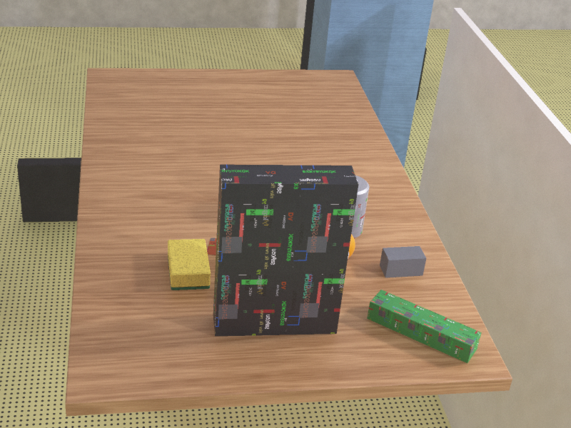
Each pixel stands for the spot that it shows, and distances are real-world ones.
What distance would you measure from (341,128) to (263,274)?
79.7 centimetres

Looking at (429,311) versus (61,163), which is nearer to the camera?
(429,311)

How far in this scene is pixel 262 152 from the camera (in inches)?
78.55

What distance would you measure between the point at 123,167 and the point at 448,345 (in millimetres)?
814

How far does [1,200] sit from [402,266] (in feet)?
6.609

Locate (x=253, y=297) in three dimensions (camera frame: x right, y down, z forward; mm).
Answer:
(-51, 134, 1429)

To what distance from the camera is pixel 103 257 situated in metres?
1.622

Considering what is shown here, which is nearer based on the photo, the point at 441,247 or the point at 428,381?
the point at 428,381

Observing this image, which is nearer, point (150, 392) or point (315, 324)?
point (150, 392)

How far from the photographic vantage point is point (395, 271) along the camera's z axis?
1.634m

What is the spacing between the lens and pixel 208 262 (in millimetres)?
1574

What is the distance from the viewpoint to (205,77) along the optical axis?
2300 millimetres

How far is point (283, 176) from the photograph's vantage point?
133.3 cm

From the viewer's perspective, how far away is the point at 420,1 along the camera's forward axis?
260.9 cm

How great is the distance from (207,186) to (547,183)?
28.14 inches

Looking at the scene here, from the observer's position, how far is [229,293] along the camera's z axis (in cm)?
141.9

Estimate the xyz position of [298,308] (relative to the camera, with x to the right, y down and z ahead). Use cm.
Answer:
(2.2, 15.5, 145.4)

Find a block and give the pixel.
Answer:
(402,262)

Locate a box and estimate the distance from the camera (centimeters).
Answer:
(282, 248), 138.2 centimeters
